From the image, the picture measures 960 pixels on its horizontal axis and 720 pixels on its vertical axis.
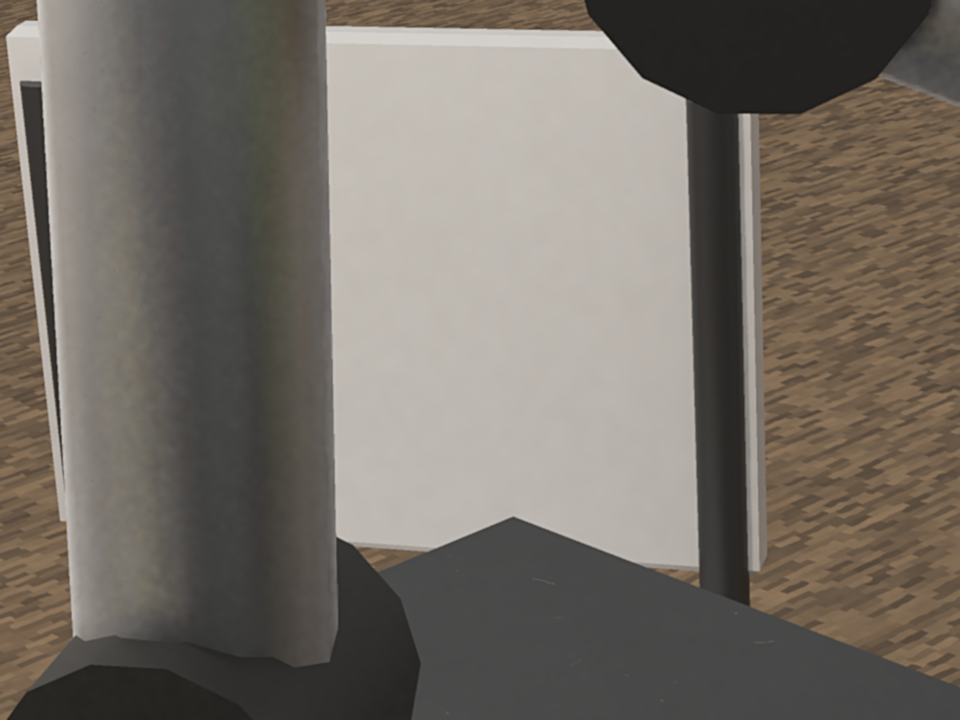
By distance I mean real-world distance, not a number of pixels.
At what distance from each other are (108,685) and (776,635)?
50.5 cm

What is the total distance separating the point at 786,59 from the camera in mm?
664

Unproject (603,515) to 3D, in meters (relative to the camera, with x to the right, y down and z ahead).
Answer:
(0.069, 0.086, 1.592)

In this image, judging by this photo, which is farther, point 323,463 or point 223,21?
point 323,463

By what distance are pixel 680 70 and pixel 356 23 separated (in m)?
4.59

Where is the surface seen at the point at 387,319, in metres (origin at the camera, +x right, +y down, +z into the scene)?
(-0.051, -0.022, 1.588)

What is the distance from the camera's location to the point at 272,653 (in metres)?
0.71

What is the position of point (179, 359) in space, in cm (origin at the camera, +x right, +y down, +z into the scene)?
(-7.1, 0.0, 67.4)

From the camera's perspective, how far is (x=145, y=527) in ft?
2.27

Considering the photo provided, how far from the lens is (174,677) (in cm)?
68.7

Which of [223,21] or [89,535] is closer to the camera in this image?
[223,21]

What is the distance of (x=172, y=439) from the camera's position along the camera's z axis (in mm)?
681

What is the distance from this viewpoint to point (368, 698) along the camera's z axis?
0.74 metres

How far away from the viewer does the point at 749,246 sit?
1.51 m

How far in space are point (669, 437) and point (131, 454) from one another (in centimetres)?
89.9

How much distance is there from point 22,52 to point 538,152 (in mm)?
300

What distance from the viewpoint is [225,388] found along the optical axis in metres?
0.68

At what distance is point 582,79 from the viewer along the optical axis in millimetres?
1507

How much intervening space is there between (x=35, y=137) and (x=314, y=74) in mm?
950

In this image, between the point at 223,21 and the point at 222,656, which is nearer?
the point at 223,21

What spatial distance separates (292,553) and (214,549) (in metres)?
0.02
